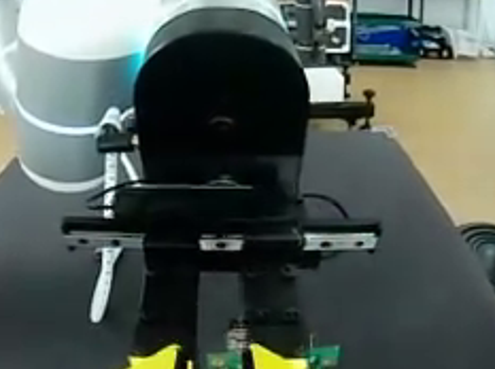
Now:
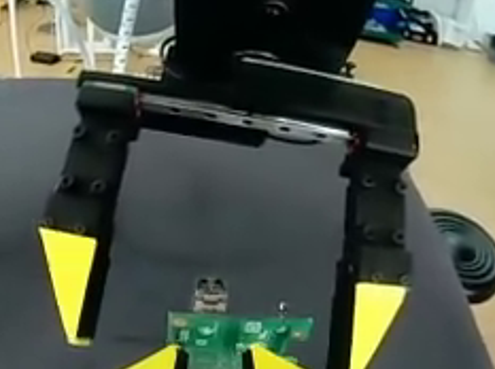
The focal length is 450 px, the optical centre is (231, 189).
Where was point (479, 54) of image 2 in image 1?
[494, 60]
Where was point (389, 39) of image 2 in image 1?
[406, 60]
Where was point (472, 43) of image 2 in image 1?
[487, 50]
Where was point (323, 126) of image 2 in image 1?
moved
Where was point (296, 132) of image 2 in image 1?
moved
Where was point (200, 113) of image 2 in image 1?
moved
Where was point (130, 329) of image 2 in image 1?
out of view
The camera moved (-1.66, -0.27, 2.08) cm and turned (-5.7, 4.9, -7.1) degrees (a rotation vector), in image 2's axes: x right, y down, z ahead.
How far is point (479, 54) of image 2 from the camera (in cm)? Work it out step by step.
In image 1: (494, 60)
Lens distortion: too large to triangulate
Depth ≈ 380.6 cm
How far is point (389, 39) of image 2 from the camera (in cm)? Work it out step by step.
In image 1: (406, 60)
Lens distortion: too large to triangulate
Depth ≈ 349.5 cm
